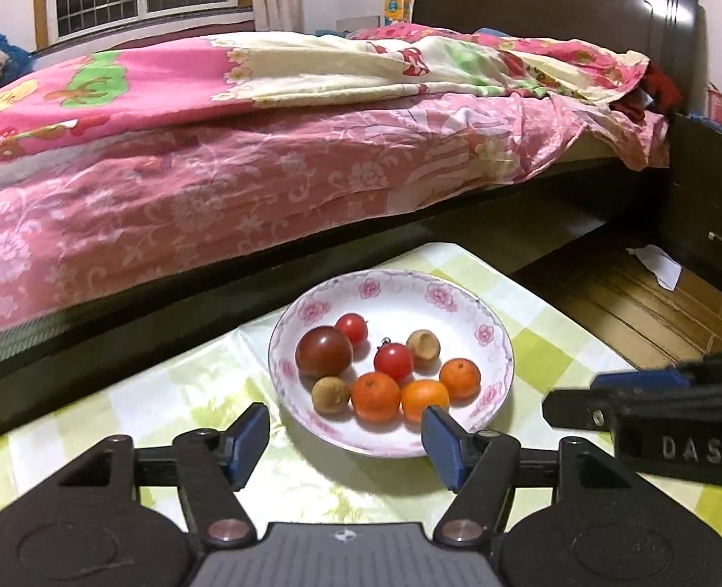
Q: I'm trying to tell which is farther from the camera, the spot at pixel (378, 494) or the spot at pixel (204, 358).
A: The spot at pixel (204, 358).
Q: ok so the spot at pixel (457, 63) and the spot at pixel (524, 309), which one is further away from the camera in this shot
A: The spot at pixel (457, 63).
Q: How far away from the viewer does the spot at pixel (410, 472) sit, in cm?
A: 24.6 centimetres.
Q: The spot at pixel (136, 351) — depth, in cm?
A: 29.2 centimetres.
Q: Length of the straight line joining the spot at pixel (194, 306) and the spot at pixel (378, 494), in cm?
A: 21.0 centimetres.
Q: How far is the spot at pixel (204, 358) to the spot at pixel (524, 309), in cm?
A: 30.1 centimetres.
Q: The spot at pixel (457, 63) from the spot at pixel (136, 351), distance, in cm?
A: 59.8 centimetres.
